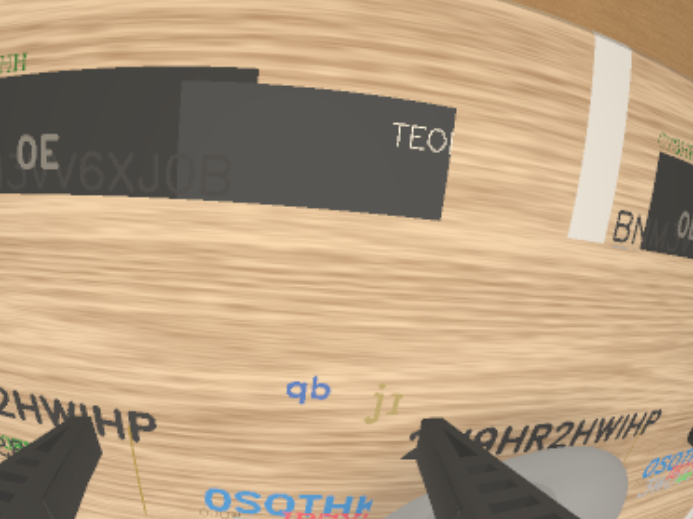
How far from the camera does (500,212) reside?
0.130 meters

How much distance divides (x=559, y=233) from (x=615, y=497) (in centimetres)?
14.7

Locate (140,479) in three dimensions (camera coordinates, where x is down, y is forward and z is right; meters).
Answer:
(0.091, 0.147, -0.083)

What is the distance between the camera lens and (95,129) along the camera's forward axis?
106mm

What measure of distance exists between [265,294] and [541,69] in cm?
11.1

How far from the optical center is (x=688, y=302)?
0.509ft

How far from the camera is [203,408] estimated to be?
0.455 ft

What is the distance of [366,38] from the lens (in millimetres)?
109

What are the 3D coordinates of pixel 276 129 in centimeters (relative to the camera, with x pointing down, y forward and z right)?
(-3.6, 11.3, -1.9)

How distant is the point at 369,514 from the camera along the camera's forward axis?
16.7 centimetres

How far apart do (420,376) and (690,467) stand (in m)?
0.241

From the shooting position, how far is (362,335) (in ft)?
0.449

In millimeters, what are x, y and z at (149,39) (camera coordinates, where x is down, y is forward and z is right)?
(-62, 100, -53)

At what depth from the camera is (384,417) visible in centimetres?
14.9

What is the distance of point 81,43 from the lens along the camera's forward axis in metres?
0.097

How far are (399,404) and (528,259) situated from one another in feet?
0.220
